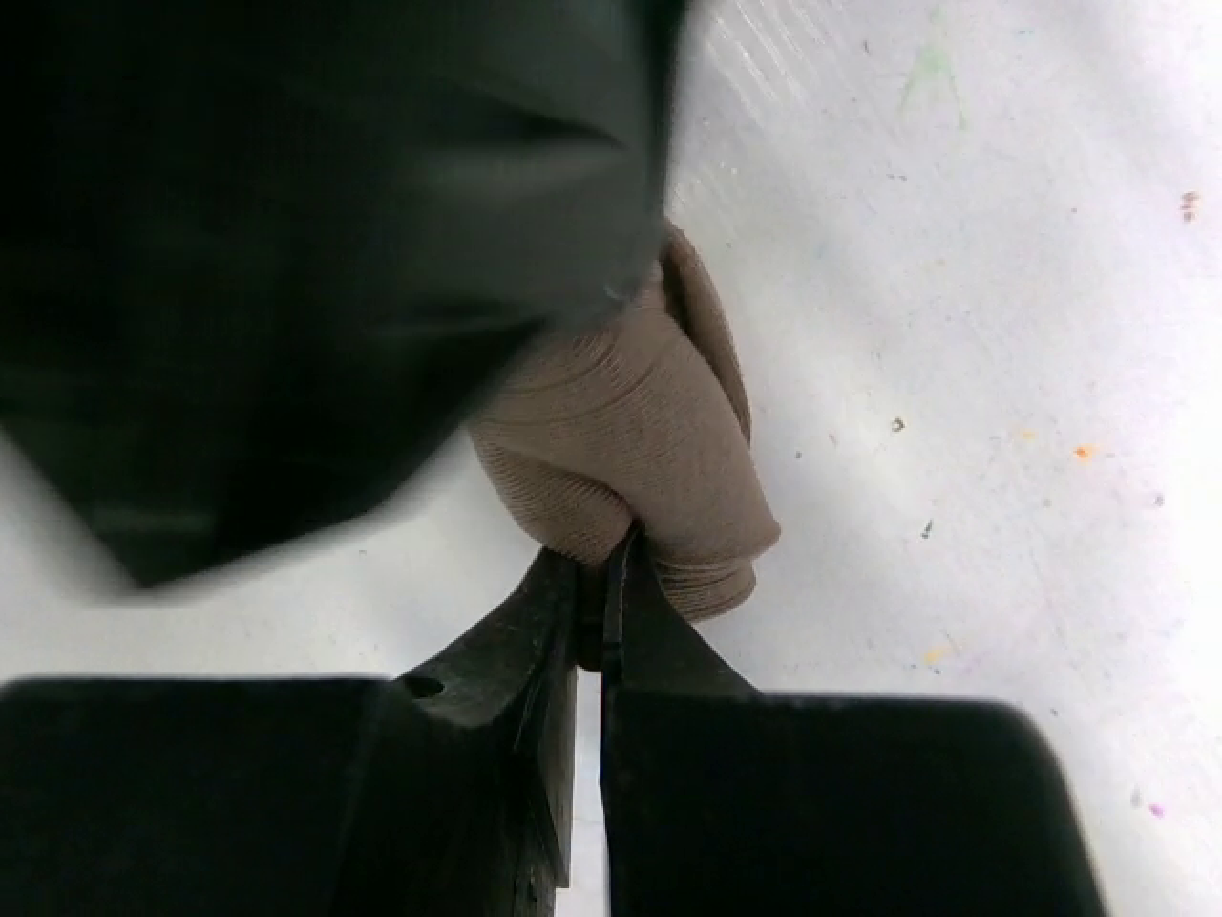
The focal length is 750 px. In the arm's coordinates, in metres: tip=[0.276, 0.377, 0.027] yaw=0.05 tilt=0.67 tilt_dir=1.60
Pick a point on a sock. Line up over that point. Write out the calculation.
Sock: at (619, 430)
Where the gripper would land: (602, 520)
Offset right in the image ≈ 0.004 m
Offset up in the image ≈ 0.028 m
Image right, in the arm's axes = (cos(yaw), sin(yaw)) = (cos(0.05), sin(0.05)) = (0.999, 0.050)
Image up, in the arm's axes = (-sin(yaw), cos(yaw)) = (-0.050, 0.999)
Move = offset right * image right + offset up * image up = 0.004 * (0.999, 0.050) + 0.028 * (-0.050, 0.999) = (0.003, 0.028) m
Target = tip + move = (0.276, 0.377) + (0.003, 0.028) = (0.279, 0.405) m
Length of the move = sqrt(0.003^2 + 0.028^2) = 0.028 m
Lined up before the move (within 0.02 m)? 0.028 >= 0.02, so no
